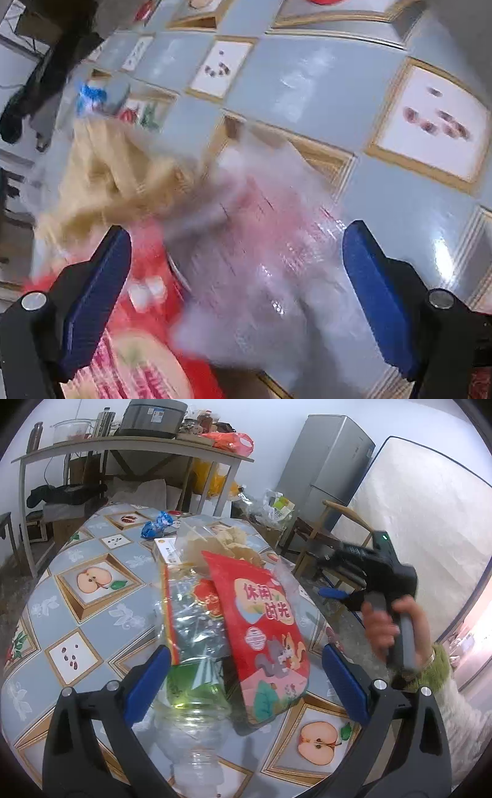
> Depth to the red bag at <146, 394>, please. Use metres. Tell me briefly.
Measured from the camera, the red bag at <146, 394> is 0.162 m away.
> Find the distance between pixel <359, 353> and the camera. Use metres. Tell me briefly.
Along the camera's viewing axis, pixel <359, 353> is 0.162 m out.
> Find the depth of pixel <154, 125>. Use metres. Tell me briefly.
The range from the camera to pixel <154, 125> is 0.352 m.
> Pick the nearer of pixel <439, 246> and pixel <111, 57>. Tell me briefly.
Of pixel <439, 246> and pixel <111, 57>, the camera is closer to pixel <439, 246>.
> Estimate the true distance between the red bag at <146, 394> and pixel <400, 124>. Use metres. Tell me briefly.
The distance of the red bag at <146, 394> from pixel <400, 124> is about 0.198 m.
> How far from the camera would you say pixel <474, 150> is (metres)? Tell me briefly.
The estimated depth of pixel <474, 150> from the camera is 0.151 m.
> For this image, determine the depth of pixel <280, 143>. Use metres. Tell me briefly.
The depth of pixel <280, 143> is 0.234 m.
